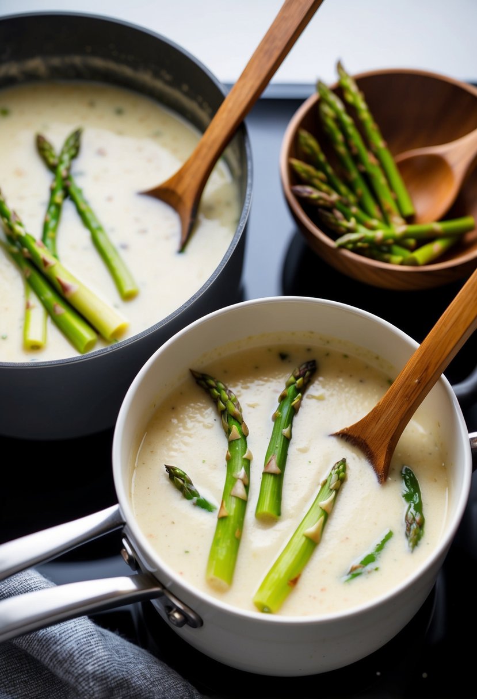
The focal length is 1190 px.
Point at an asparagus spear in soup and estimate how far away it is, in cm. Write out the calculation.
Location: (232, 482)
Edges: (221, 381), (228, 585)
Size in pixels = sqrt((228 - 221)^2 + (585 - 381)^2) = 204 px
Actual size: about 10.2 cm
Depth = focal length * actual size / size in pixels = 1190 * 10.2 / 204 = 59.5 cm
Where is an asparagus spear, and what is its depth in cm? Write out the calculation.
Location: (50, 242)
Edges: (27, 347), (75, 131)
Size in pixels = sqrt((75 - 27)^2 + (347 - 131)^2) = 221 px
Actual size: about 14.1 cm
Depth = focal length * actual size / size in pixels = 1190 * 14.1 / 221 = 75.9 cm
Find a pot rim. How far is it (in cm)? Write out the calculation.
Location: (257, 614)
Edges: (114, 463), (464, 502)
Size in pixels = sqrt((464 - 114)^2 + (502 - 463)^2) = 352 px
Actual size: about 16.3 cm
Depth = focal length * actual size / size in pixels = 1190 * 16.3 / 352 = 55.1 cm
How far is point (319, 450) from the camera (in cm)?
62.3
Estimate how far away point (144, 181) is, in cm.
79.8
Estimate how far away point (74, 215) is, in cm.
77.6
